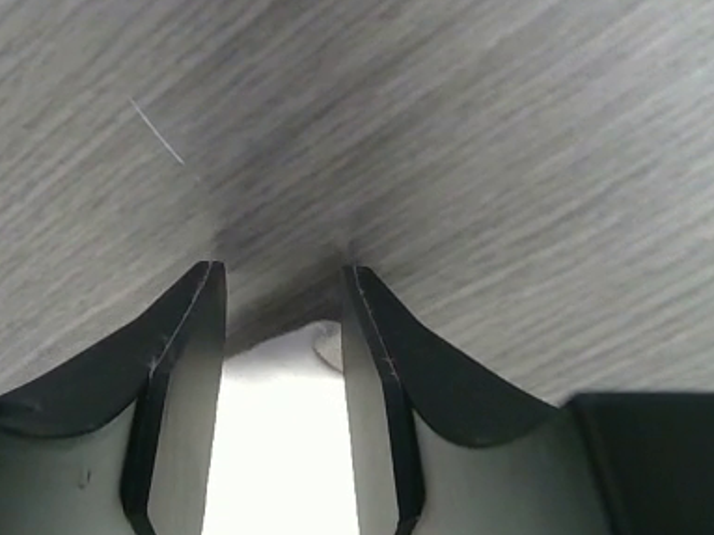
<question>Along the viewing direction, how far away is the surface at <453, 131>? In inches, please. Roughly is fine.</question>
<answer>5 inches.</answer>
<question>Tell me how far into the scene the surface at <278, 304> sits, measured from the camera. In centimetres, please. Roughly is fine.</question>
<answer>16 centimetres.</answer>
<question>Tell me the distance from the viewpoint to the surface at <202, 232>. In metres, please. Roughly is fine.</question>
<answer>0.15 metres.</answer>
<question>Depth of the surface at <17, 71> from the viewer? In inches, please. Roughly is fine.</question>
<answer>6 inches.</answer>
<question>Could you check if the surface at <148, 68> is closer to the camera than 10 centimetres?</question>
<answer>No.</answer>
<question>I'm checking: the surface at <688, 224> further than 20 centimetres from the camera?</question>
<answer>No.</answer>
